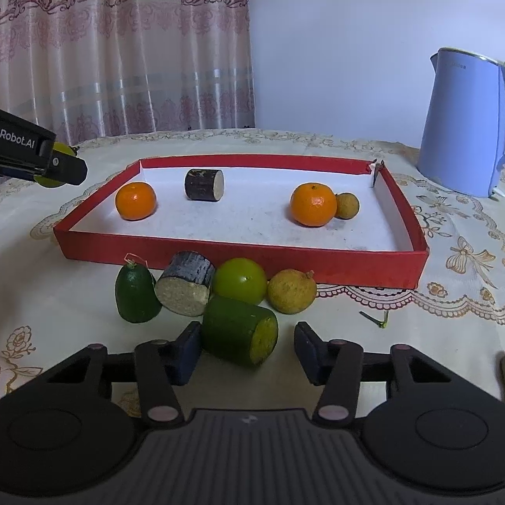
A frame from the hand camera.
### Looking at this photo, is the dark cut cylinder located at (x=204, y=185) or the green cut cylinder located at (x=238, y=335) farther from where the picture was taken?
dark cut cylinder

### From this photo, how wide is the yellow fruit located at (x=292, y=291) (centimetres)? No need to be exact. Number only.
3

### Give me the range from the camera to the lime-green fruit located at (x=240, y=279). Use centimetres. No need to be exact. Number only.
17

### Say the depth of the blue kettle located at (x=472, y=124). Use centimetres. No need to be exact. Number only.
29

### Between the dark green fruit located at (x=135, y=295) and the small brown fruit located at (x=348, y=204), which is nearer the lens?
dark green fruit

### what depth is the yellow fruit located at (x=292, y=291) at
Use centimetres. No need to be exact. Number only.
17

